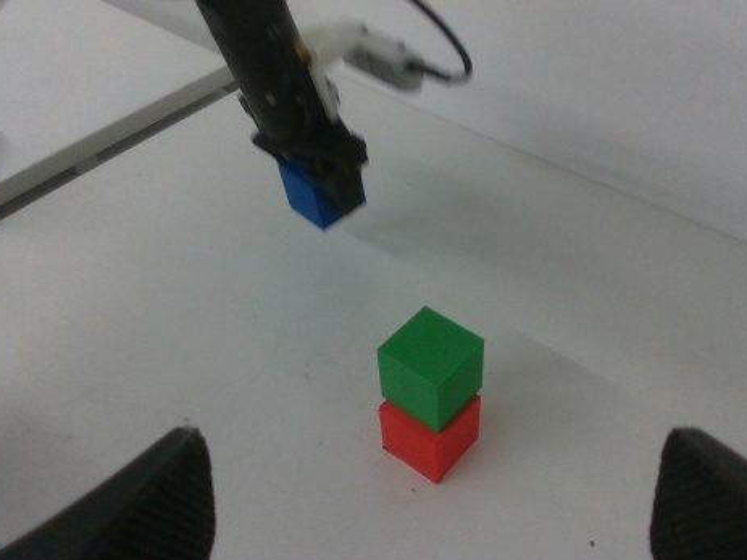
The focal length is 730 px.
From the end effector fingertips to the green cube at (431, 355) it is 13.2 inches.
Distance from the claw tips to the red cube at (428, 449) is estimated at 14.9 inches.
